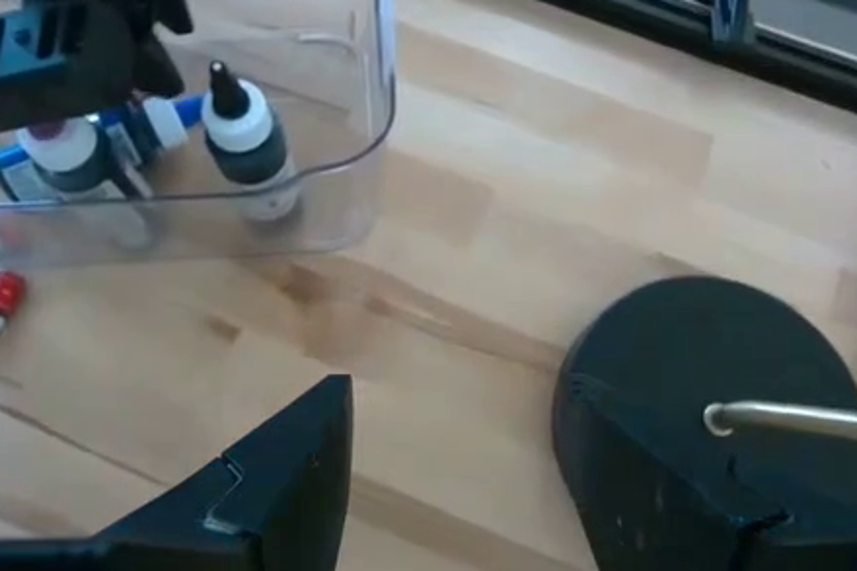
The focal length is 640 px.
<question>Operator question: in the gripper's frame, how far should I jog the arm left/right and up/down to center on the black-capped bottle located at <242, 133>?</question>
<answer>left: 9.0 centimetres, then up: 2.5 centimetres</answer>
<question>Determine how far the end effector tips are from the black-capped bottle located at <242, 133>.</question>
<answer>about 22.8 centimetres</answer>
